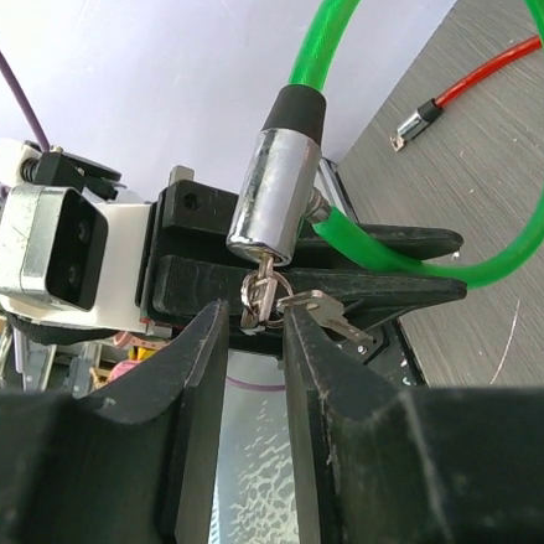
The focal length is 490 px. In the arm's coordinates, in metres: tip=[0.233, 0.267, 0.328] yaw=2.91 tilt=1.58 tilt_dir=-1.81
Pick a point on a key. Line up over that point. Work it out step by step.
Key: pixel (267, 296)
Spot straight below the gripper: (255, 310)
Offset right in the picture ~ 0.008 m
Offset up in the picture ~ 0.000 m
Picture right, in the arm's axes = (cos(yaw), sin(yaw)) = (cos(2.91), sin(2.91)) = (-0.973, 0.230)
Picture up, in the arm's axes = (-sin(yaw), cos(yaw)) = (-0.230, -0.973)
Move = offset right * picture right + offset up * picture up = 0.008 * (-0.973, 0.230) + 0.000 * (-0.230, -0.973) = (-0.008, 0.002) m
New position = tip + move = (0.233, 0.267) + (-0.008, 0.002) = (0.225, 0.269) m
Length of the move = sqrt((-0.008)**2 + 0.002**2) = 0.008 m
Already lined up (within 0.02 m)? 0.008 < 0.02, so yes
